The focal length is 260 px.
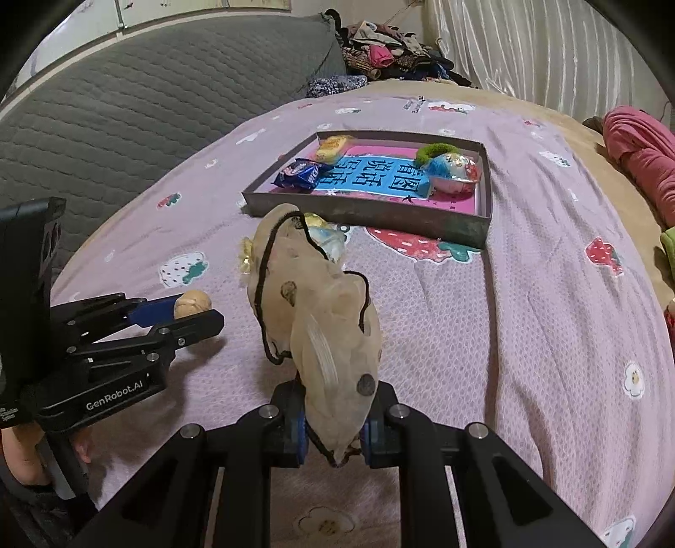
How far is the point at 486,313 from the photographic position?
17.0cm

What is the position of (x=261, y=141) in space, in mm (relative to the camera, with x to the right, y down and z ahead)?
(-174, -363, 520)

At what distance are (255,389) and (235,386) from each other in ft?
0.053

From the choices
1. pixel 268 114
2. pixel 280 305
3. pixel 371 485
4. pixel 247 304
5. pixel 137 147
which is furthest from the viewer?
pixel 268 114

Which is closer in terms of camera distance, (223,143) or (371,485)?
(371,485)

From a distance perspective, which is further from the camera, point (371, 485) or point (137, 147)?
point (137, 147)

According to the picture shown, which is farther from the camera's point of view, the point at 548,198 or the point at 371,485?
the point at 548,198

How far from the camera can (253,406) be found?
0.499 ft

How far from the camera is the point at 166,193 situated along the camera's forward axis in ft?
1.438

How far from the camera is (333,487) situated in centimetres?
11.5

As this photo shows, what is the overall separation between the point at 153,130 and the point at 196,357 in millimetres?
752

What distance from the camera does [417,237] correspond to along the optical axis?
0.247 metres

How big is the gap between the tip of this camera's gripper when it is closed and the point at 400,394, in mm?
47

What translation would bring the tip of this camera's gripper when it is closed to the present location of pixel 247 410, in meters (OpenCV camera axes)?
(-0.058, 0.039, 0.021)

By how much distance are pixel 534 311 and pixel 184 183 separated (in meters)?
0.613

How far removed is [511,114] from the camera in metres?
0.521

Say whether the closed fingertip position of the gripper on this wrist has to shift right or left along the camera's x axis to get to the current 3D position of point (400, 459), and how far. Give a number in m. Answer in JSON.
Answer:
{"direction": "right", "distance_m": 0.018}

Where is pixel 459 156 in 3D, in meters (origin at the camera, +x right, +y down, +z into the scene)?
(0.144, -0.161, 0.245)

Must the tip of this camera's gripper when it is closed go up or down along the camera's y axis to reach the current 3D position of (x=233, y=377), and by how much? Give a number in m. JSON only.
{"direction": "down", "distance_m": 0.023}

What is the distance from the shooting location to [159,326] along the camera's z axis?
0.129 meters

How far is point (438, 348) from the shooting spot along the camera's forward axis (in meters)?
0.159

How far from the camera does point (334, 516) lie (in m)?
0.104

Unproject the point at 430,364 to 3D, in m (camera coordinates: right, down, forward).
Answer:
(0.061, 0.044, 0.153)

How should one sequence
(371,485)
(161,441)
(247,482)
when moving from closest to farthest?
1. (247,482)
2. (371,485)
3. (161,441)

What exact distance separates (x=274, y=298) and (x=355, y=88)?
1.419 meters

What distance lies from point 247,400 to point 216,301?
11.0cm

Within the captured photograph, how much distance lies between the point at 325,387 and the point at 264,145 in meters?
0.580
